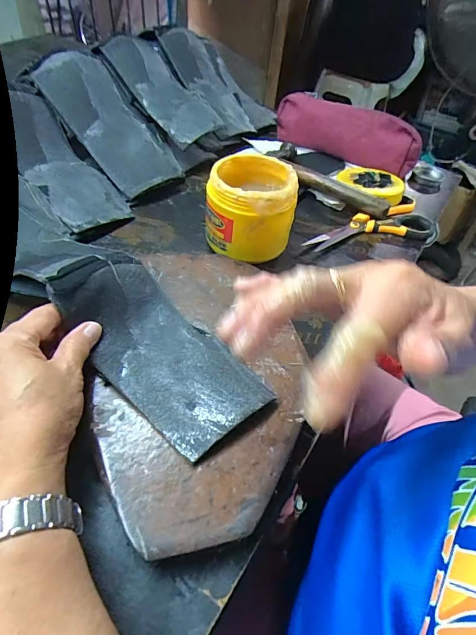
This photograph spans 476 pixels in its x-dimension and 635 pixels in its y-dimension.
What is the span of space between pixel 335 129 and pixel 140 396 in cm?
49.8

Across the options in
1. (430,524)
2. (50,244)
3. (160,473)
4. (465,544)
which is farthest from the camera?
(50,244)

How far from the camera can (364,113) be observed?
555mm

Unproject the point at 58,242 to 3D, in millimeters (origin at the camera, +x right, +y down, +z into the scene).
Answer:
(-174, -72, 368)

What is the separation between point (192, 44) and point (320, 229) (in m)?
0.39

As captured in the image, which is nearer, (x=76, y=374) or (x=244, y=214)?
(x=76, y=374)

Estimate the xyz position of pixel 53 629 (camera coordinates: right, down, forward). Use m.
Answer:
(-0.080, 0.135, 0.165)

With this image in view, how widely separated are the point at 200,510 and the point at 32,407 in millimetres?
116

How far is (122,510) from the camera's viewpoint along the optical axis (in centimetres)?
23.0

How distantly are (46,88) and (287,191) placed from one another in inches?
12.77

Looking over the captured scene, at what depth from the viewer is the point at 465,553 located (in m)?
0.15

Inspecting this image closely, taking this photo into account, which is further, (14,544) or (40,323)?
(40,323)

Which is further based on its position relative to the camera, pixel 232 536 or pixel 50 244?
pixel 50 244

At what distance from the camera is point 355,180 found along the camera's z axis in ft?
1.71

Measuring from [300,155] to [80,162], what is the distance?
323 mm

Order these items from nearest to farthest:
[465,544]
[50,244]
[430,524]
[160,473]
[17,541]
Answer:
[465,544]
[17,541]
[430,524]
[160,473]
[50,244]

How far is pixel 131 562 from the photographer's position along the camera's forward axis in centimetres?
23.0

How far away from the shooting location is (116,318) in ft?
1.02

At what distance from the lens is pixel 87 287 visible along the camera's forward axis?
0.977 ft

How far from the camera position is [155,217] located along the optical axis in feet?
1.56

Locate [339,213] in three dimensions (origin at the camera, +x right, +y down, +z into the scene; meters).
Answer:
(0.137, -0.140, 0.513)

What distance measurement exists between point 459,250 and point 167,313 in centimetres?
172.0

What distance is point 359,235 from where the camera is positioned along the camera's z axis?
0.47m
